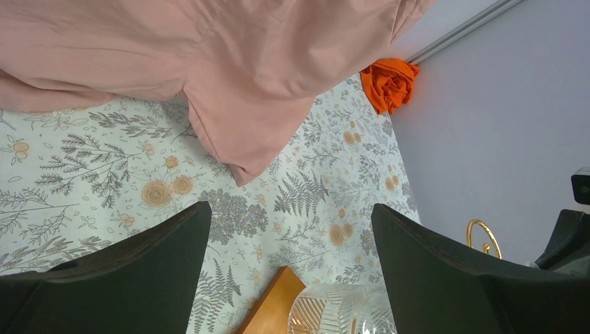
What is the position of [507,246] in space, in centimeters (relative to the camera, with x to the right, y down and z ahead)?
(56.2, 20.4, 78.6)

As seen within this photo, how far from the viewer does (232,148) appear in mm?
476

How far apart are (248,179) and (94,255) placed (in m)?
0.428

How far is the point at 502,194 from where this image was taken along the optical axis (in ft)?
2.615

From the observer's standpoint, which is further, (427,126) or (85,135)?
(427,126)

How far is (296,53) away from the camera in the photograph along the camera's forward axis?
435 millimetres

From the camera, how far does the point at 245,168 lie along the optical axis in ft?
1.606

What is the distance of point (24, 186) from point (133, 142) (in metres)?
0.132

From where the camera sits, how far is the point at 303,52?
430mm

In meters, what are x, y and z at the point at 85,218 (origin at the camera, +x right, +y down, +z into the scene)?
(-0.258, 0.059, 0.361)

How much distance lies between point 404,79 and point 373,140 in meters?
0.258

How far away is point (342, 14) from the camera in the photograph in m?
0.364

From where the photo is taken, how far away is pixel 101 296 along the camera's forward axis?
0.214 ft

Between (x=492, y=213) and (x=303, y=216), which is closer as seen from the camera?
(x=303, y=216)

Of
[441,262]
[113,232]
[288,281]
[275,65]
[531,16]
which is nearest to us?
[441,262]

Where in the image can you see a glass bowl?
[341, 309]

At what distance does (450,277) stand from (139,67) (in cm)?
41.6

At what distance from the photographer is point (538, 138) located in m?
0.741
